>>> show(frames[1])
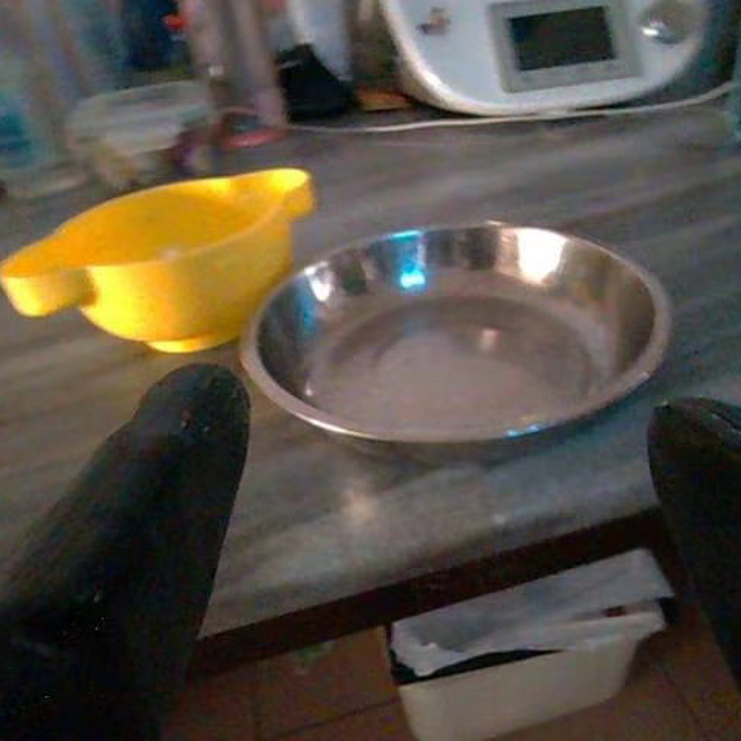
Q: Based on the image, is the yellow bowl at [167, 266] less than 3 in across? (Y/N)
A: N
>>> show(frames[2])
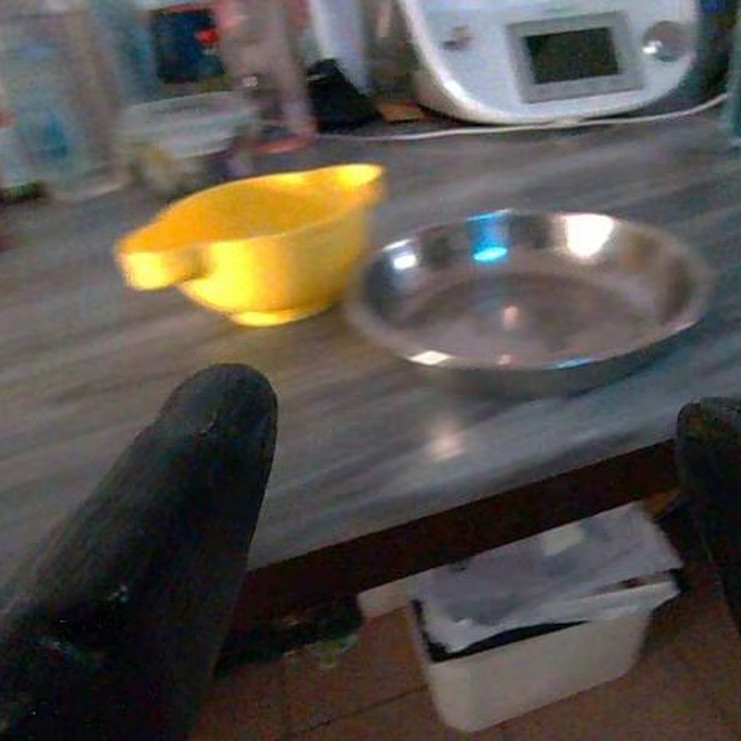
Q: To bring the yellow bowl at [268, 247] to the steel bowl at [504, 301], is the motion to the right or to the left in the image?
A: Right
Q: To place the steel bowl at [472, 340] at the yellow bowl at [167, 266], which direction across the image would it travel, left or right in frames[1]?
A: Left
